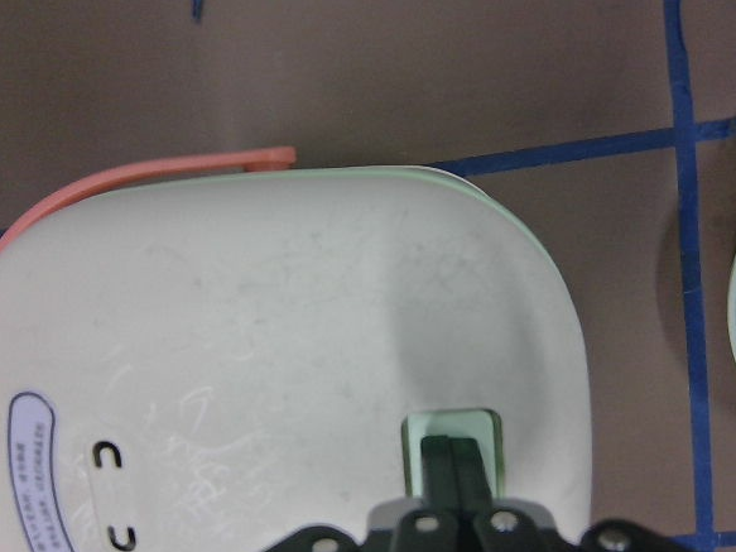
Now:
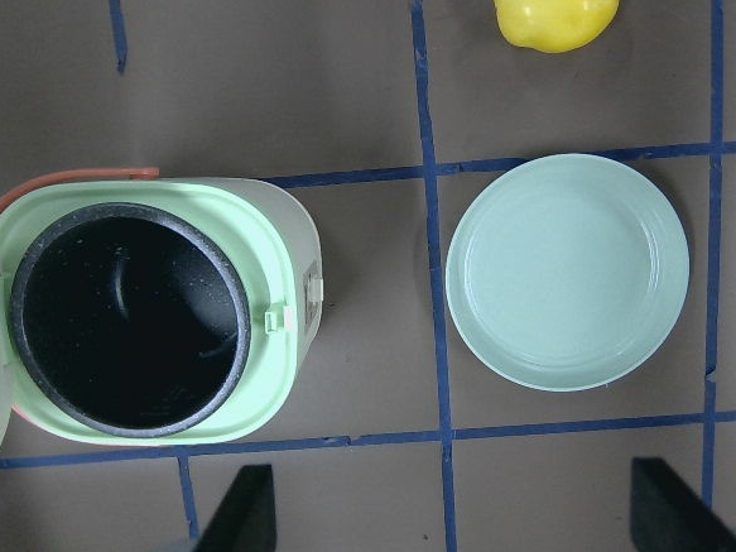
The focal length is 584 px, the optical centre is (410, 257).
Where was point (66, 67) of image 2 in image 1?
[116, 19]
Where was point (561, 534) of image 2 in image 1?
out of view
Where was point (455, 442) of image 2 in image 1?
[719, 551]
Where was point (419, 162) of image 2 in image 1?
[667, 122]
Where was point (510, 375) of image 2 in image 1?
out of view
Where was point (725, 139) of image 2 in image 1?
out of view
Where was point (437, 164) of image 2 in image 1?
[697, 124]
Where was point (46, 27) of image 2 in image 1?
out of view
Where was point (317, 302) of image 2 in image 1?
hidden
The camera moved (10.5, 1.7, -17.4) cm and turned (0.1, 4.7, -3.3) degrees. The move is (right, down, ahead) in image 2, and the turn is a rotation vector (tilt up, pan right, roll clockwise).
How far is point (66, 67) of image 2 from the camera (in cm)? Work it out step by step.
Match in image 1: (116, 19)
Lens distortion: small
With the camera's turn undone = (116, 19) rotated by (-0.1, -4.7, 3.3) degrees = (69, -9)
Disparity in y = -9 − 67 = -76 px
Pixels from centre = -9 − 257 = -266 px
Depth = (focal length × move down − pixels from centre × move ahead) ÷ disparity = (584 × 1.7 − (-266) × (-17.4)) ÷ (-76) = (992.8 − 4628.4) ÷ (-76) = -3635.6 ÷ (-76) = 47.8 cm
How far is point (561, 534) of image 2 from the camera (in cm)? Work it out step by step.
Match in image 1: out of view, so can't triangulate
Estimated depth ≈ 55.3 cm
